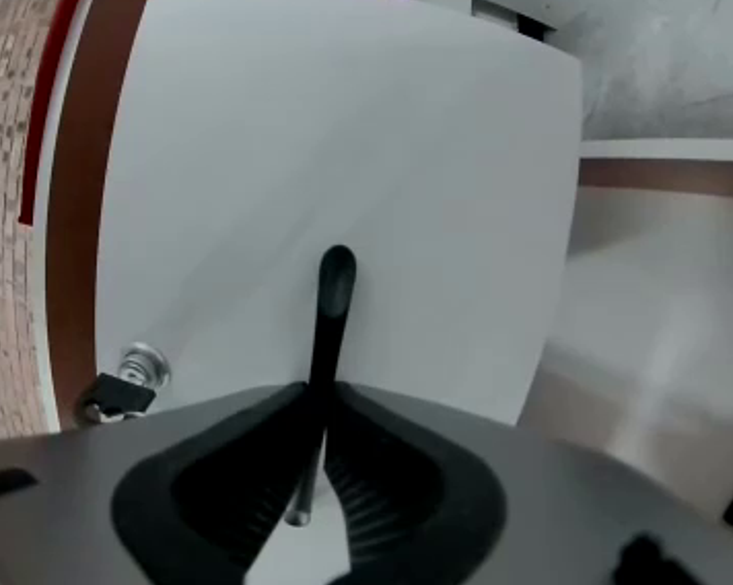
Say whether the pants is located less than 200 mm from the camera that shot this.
I can't tell, because I don't see any pants.
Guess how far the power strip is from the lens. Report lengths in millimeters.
I don't see a power strip.
what is distance of the key lock to the camera
Report lengths in millimeters.
about 103 mm
